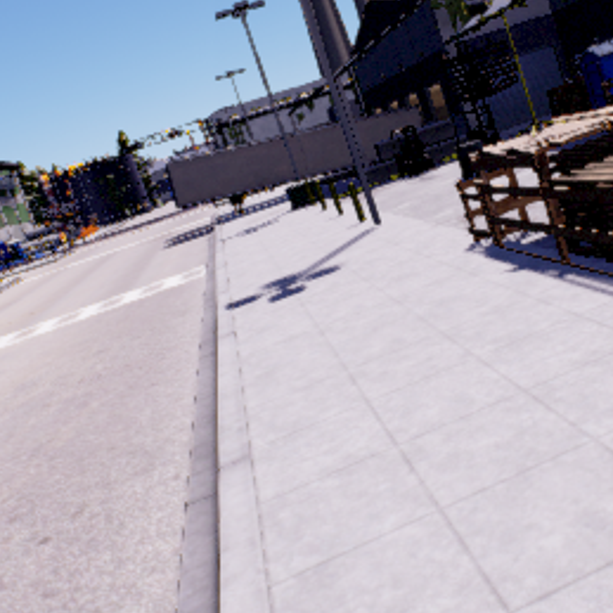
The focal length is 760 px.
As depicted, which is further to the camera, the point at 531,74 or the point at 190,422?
the point at 531,74

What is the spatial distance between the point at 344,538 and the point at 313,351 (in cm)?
514

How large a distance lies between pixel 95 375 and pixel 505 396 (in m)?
10.7

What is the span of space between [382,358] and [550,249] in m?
3.85

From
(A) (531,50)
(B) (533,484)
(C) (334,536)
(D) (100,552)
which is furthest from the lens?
(A) (531,50)

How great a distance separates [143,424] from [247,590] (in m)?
6.10

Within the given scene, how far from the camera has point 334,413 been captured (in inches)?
318

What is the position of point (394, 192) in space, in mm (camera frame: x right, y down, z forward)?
(3536, -4548, 29363)

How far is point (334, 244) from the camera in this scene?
19.9 metres

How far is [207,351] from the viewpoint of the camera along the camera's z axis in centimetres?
1397

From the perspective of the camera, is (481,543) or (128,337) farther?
(128,337)

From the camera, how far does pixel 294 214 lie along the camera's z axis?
3343cm

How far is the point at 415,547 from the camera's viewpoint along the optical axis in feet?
16.9

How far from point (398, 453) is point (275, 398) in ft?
9.54

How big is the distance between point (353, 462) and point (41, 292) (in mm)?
38203

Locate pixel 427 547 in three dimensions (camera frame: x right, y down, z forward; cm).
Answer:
(81, 154, 508)

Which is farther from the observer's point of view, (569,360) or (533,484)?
(569,360)

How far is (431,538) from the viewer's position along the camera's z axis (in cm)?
516

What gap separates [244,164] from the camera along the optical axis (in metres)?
44.3

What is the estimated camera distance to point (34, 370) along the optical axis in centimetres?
1889

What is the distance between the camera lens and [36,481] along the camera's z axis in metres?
10.5

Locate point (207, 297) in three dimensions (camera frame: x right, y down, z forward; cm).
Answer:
(-245, -34, 2016)

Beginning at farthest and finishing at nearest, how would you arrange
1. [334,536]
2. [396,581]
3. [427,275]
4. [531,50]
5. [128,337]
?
[531,50]
[128,337]
[427,275]
[334,536]
[396,581]
